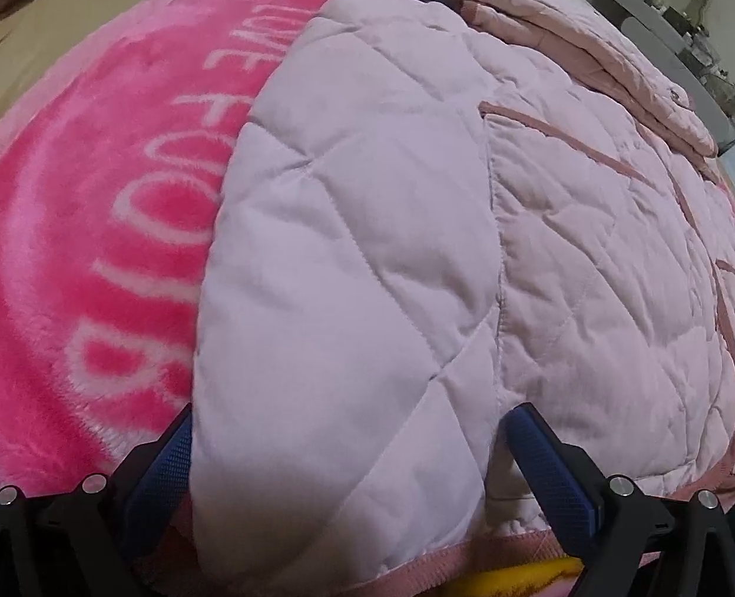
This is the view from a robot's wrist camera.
What's the z-distance of pixel (73,448) from the camera? Use a full sentence.
Pixel (73,448) is at a depth of 2.9 inches.

How far back from the lens is pixel (281,262)? Use a full sentence.
Seen from the camera, pixel (281,262) lies at a depth of 3.4 inches.

How far does pixel (320,13) lie from the point of view of this shot? Use a full sentence.
Pixel (320,13) sits 6.4 inches from the camera.

How far from the camera would you say pixel (122,418) is? Use a full sentence.
In camera coordinates, pixel (122,418) has a depth of 3.2 inches.

Work out how far pixel (122,418) is from pixel (565,308). Use a full sentence.
The estimated distance from pixel (565,308) to pixel (122,418) is 5.5 inches.

Depth of pixel (412,368) from the viewer? Use a full sentence.
The camera depth at pixel (412,368) is 3.4 inches.

What's the 3D distance pixel (320,13) to pixel (412,368)? Use a full sentence.
The distance separating pixel (320,13) and pixel (412,368) is roughly 7.9 inches.

